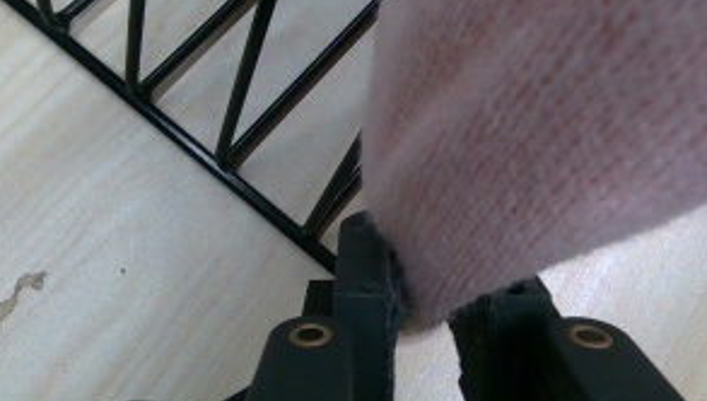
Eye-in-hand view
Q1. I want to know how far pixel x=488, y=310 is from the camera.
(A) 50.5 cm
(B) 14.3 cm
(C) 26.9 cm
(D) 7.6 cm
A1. (D)

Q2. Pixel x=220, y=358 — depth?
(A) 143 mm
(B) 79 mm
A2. (A)

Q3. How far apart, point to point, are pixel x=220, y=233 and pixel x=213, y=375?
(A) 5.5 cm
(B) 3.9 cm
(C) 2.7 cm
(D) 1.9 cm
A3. (B)

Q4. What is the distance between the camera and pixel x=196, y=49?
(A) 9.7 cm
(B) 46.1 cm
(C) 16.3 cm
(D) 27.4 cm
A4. (C)

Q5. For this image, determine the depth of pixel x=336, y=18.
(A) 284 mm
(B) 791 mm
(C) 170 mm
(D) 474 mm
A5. (C)

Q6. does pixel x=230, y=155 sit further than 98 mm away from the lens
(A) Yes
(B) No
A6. (A)

